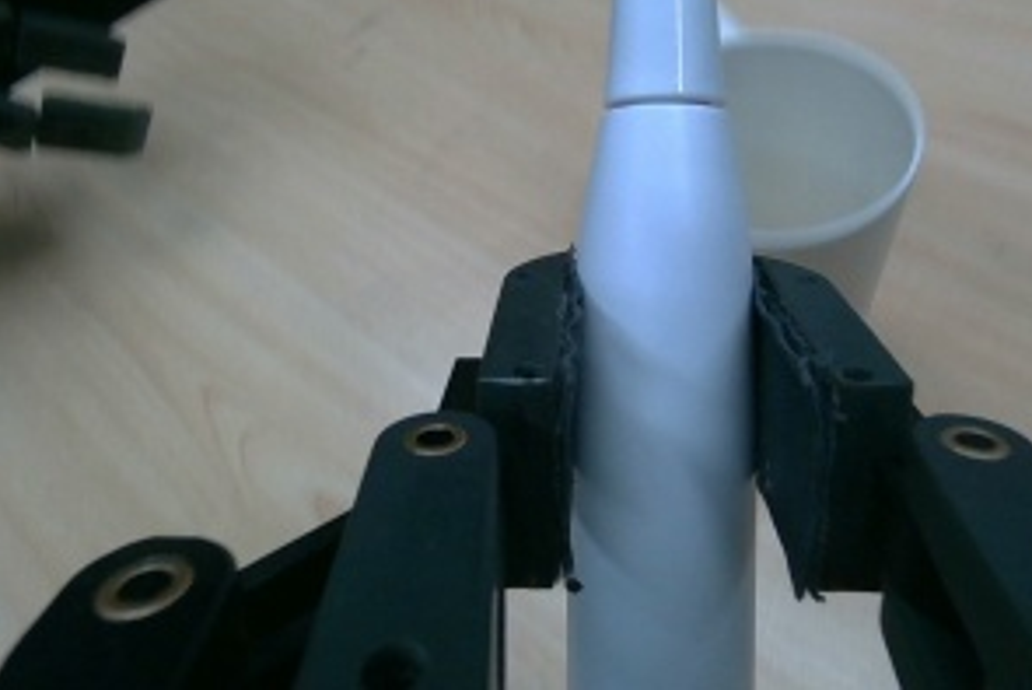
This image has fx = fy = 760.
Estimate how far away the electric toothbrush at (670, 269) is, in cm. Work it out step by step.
Real size: about 2.1 cm
Opposite edges: (578, 269), (750, 269)
Apparent size = 750 - 578 = 172 px
Distance from the camera = focal length * real size / apparent size = 760 * 2.1 / 172 = 9.3 cm
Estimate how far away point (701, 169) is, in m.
0.092
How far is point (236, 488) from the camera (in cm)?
26.3
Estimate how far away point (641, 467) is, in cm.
8.9
